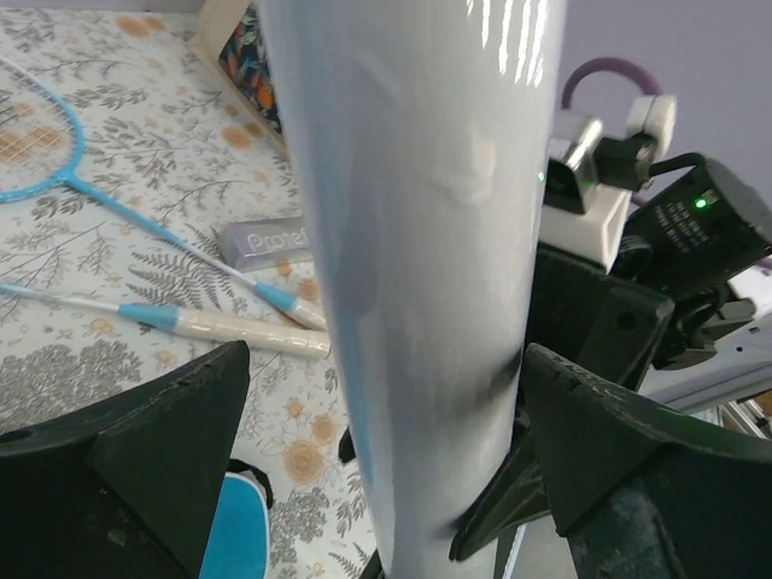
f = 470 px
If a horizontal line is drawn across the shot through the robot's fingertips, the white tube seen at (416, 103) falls above it.
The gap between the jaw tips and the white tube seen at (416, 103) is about 8.2 cm.
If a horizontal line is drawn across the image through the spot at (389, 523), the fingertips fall above it.
